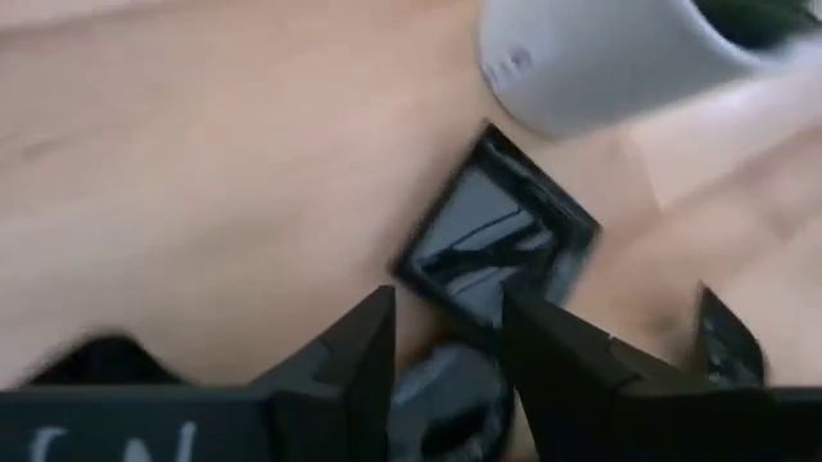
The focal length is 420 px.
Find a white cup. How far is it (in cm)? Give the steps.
Pixel: (604, 64)
Edges: (480, 68), (772, 68)
Span in pixels = 772 - 480 = 292 px
Real span ≈ 8.7 cm
Distance = focal length × real span / span in pixels = 420 × 8.7 / 292 = 12.5 cm
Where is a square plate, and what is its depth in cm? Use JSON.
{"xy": [501, 244], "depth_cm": 14.7}
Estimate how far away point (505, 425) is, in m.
0.14
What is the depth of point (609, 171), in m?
0.18
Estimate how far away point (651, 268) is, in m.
0.19
